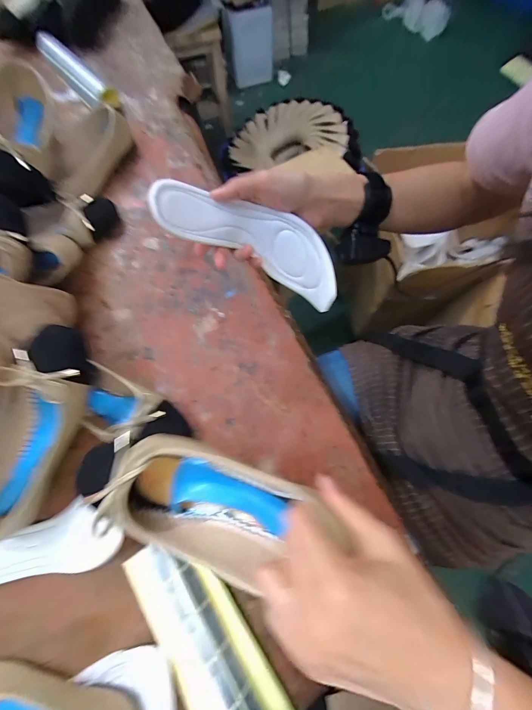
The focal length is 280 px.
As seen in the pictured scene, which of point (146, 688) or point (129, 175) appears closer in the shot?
point (146, 688)

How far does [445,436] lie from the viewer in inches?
14.00

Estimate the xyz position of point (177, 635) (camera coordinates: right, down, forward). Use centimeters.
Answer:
(-9.0, 28.6, 28.8)

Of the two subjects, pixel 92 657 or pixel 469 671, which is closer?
pixel 469 671

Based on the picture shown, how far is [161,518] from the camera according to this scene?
0.257 m

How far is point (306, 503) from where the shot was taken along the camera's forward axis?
7.66 inches

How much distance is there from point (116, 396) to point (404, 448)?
0.412 meters

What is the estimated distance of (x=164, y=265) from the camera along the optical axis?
468mm

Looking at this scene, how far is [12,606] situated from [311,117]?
5.121 ft

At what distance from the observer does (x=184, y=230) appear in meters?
0.291

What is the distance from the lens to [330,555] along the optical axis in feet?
0.523

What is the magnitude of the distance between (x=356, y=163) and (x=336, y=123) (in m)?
0.159

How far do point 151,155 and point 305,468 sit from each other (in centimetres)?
63.8

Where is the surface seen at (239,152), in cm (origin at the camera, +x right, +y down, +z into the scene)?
(-10.5, -79.8, 111.6)

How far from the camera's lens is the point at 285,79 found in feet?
4.934

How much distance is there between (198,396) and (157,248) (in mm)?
268

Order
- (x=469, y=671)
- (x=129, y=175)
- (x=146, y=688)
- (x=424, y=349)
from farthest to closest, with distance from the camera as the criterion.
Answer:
(x=129, y=175) > (x=424, y=349) > (x=146, y=688) > (x=469, y=671)

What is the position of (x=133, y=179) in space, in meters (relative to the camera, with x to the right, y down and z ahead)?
(-0.248, -0.328, 0.529)

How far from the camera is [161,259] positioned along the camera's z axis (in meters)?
0.472

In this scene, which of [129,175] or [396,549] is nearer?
[396,549]

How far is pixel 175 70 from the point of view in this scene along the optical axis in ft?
2.043

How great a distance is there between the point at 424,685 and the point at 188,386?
34.5 centimetres

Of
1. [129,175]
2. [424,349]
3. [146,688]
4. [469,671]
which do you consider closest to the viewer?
[469,671]
